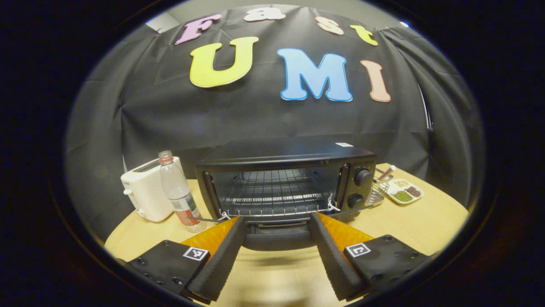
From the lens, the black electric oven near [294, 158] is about 23 centimetres away.
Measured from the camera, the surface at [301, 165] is 22 centimetres away.
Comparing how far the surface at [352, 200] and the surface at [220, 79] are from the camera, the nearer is the surface at [352, 200].
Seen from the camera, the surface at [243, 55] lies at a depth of 49 centimetres.
